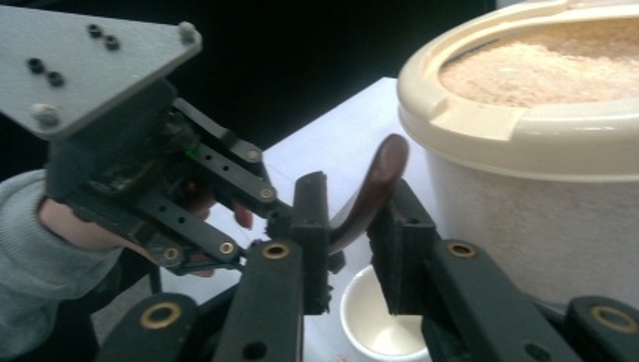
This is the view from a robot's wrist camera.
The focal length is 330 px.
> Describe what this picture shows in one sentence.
A black gripper holds a brown curved utensil above a small white cup, next to a large tub of pale flaky material, while a person's hand in a grey sleeve is at another gripper on the left.
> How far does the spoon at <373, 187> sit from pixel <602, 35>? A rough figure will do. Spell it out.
two hundred twenty-nine millimetres
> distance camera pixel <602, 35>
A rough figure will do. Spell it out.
two hundred eight millimetres
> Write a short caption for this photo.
Gripper holding a brown utensil beside an open tub
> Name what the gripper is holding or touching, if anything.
a brown, curved, spoon-like handle
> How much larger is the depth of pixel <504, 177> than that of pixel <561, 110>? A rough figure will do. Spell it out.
thirty-one millimetres
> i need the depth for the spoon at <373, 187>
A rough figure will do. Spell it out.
eighty-three millimetres
